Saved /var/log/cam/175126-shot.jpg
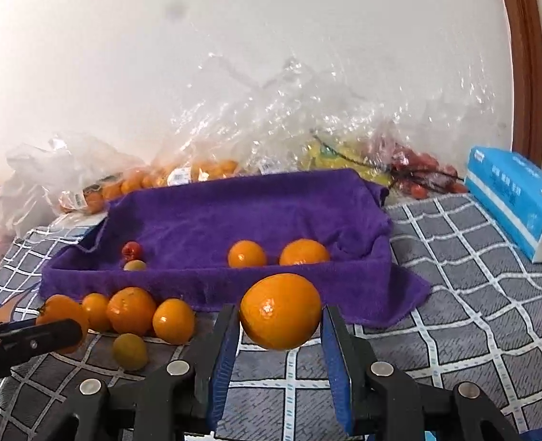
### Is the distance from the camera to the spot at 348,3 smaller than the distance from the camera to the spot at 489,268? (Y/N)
N

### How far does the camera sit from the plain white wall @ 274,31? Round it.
0.44 m

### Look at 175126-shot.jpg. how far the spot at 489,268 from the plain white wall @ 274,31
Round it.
0.47 m

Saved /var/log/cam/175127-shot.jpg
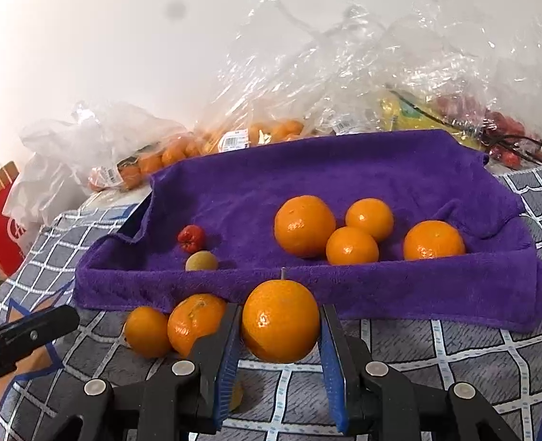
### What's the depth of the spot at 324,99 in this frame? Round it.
0.37 m

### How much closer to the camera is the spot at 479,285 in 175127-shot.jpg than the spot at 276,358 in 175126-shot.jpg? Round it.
0.04 m

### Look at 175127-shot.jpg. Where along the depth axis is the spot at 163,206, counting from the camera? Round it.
0.29 m

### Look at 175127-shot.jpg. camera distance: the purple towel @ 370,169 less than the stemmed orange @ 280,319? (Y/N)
N

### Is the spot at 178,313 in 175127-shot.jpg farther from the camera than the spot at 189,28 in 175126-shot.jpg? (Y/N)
N

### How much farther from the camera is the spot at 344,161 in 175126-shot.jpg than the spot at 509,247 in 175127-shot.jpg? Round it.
0.26 m

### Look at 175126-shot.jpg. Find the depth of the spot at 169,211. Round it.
0.40 m

